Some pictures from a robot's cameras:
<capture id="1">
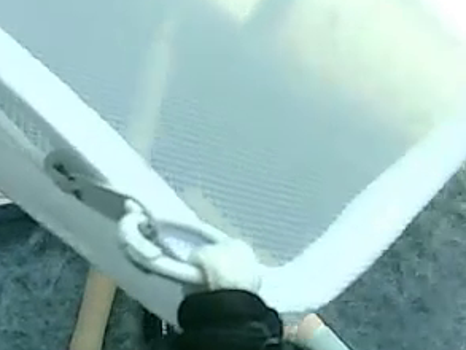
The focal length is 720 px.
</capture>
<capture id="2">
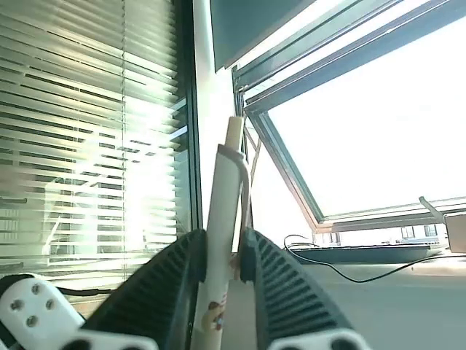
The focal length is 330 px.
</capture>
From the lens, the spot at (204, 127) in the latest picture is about 0.918 m away.
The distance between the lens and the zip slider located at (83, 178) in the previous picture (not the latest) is 0.140 m.
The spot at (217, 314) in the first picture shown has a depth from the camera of 0.123 m.
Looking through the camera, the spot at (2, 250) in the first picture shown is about 0.269 m away.
